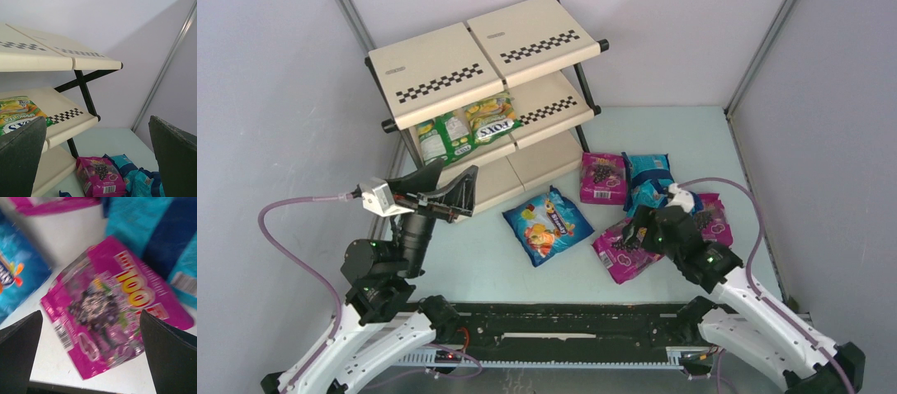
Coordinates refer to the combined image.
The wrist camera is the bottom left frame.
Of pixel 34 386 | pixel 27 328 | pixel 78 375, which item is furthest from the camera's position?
pixel 34 386

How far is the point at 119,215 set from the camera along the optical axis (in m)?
0.20

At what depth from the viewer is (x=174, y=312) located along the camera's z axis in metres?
0.17

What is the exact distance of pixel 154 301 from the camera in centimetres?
17.8

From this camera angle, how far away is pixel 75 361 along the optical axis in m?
0.24

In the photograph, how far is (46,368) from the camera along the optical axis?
1.041 feet

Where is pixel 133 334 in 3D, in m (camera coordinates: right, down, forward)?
(0.038, 0.042, 0.191)

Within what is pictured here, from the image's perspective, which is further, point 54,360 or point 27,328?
point 54,360

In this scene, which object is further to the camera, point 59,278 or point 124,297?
point 59,278

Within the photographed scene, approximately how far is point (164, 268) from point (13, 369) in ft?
0.54

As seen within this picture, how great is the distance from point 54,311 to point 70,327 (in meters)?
0.04

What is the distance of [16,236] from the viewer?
28.5cm

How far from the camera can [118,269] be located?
194 millimetres

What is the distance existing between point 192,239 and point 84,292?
127mm

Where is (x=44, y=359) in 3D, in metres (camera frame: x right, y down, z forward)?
(-0.099, 0.117, 0.318)

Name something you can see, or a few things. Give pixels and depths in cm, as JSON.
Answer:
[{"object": "magenta berry bag", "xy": [109, 316], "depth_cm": 20.3}]

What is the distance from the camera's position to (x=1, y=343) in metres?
0.08

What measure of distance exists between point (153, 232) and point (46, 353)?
0.860 ft
